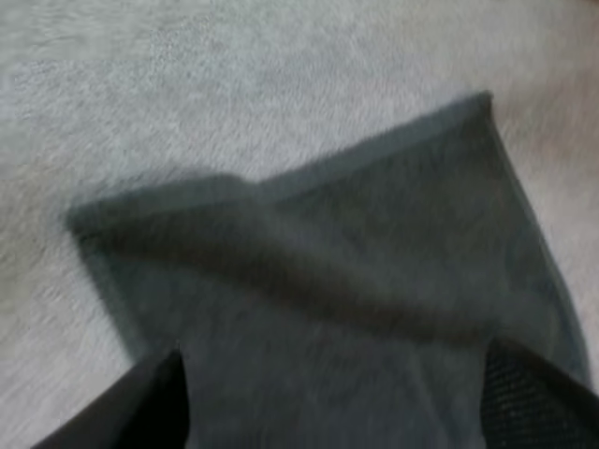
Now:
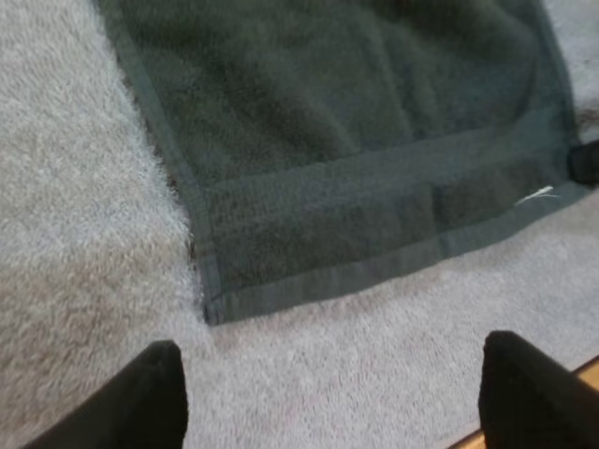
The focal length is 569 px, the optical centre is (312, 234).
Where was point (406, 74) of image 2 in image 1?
[438, 390]
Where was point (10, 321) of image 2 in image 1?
out of view
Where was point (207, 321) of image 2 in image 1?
out of view
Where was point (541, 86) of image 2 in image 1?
[557, 353]
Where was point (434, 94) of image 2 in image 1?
[464, 399]
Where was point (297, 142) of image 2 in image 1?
out of view
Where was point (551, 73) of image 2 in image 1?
[565, 335]
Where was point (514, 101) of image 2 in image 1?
hidden
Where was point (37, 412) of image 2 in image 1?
out of view
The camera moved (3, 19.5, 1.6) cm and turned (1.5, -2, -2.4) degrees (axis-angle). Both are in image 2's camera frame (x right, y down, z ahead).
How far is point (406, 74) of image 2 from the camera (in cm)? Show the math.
In image 1: (438, 390)
Lens distortion: small
With the camera's turn undone = (438, 390) rotated by (-1.5, 2, 2.4) degrees = (453, 413)
Parallax in y = 413 - 74 = 339 px
Pixels from centre = 413 - 234 = 179 px
Depth = (focal length * move down - pixels from centre * move ahead) / parallax = (569 * 19.5 - 179 * 1.6) / 339 = (11095.5 - 286.4) / 339 = 10809.1 / 339 = 31.9 cm
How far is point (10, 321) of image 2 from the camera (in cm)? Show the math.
In image 1: out of view, so can't triangulate
Depth by eye ≈ 21.8 cm
